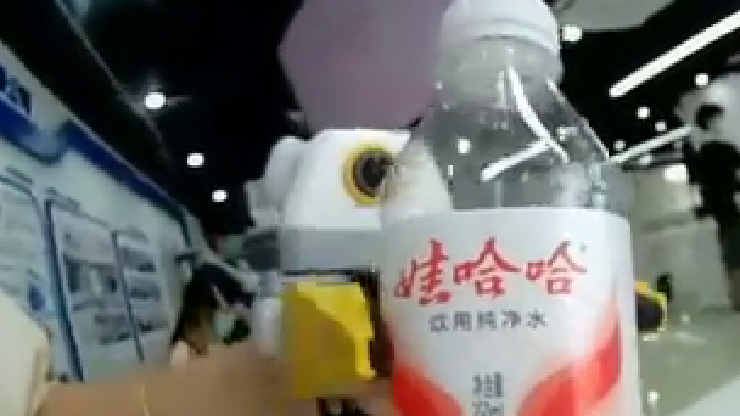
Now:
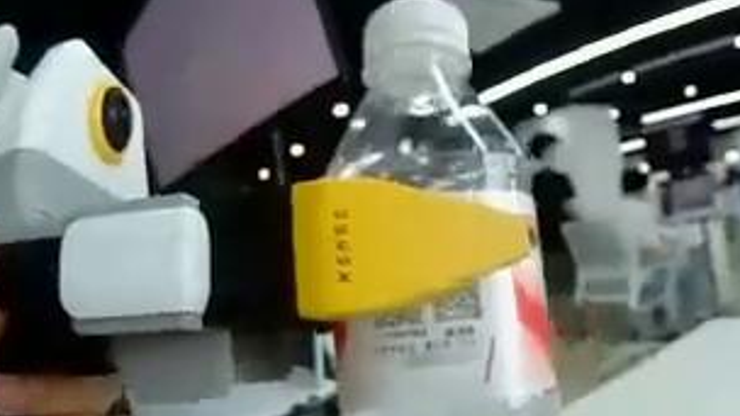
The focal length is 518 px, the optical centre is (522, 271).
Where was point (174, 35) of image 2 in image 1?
[328, 33]
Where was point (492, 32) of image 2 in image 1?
[645, 5]
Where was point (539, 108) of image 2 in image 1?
[700, 78]
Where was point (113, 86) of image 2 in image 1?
moved
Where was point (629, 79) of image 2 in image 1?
out of view
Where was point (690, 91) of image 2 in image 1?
out of view
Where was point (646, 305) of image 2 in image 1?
out of view
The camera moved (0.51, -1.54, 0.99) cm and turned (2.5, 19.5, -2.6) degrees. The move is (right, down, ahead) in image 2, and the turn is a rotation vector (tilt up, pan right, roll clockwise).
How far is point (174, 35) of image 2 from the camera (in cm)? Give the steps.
Match in image 1: (328, 33)
Lens distortion: too large to triangulate
Estimated depth ~ 64.3 cm
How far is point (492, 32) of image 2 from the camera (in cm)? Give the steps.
Match in image 1: (645, 5)
Lens distortion: too large to triangulate
Estimated depth ~ 346.8 cm
